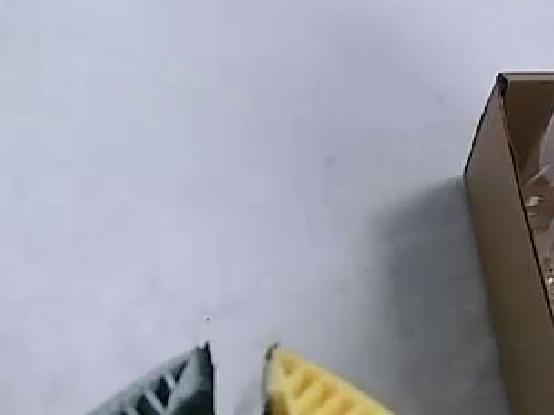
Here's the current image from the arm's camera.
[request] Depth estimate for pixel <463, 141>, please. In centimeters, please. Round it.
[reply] 32 centimeters
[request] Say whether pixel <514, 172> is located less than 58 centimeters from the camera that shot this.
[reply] yes
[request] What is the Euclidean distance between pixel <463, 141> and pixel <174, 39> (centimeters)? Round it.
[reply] 13 centimeters
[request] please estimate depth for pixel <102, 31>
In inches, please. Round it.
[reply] 14 inches
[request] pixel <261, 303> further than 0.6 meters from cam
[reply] no
